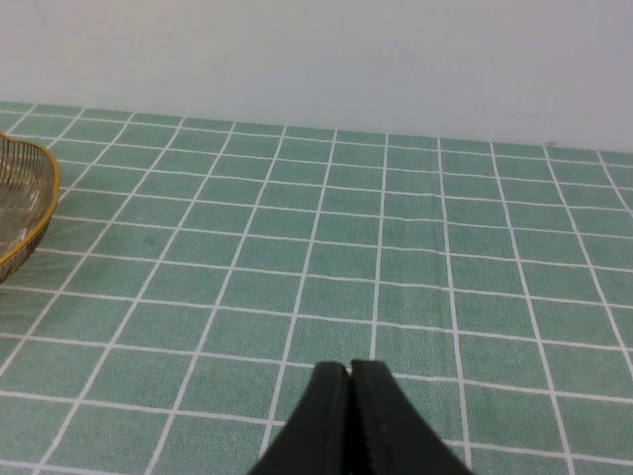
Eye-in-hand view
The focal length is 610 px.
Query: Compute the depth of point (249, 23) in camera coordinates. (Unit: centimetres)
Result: Around 53.2 centimetres.
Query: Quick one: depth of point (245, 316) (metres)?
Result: Depth: 0.360 metres.
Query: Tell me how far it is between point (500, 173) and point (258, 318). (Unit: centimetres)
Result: About 27.1 centimetres.
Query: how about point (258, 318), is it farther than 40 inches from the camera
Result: no
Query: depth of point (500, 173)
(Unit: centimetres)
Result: It's roughly 52.0 centimetres from the lens.
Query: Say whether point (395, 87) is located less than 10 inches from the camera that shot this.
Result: no
